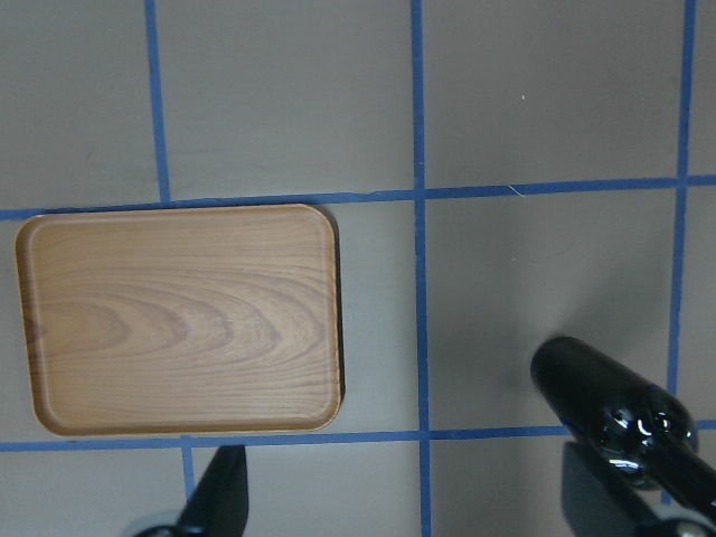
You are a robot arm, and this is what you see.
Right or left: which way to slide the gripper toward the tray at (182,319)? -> left
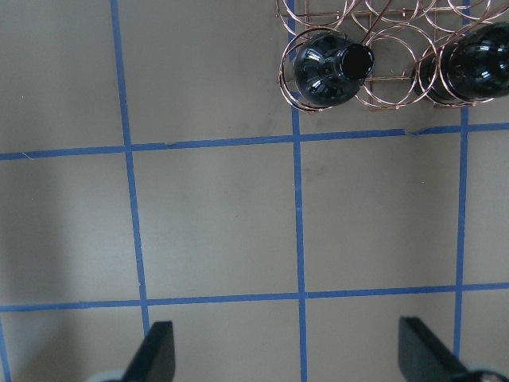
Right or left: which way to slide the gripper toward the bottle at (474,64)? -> right
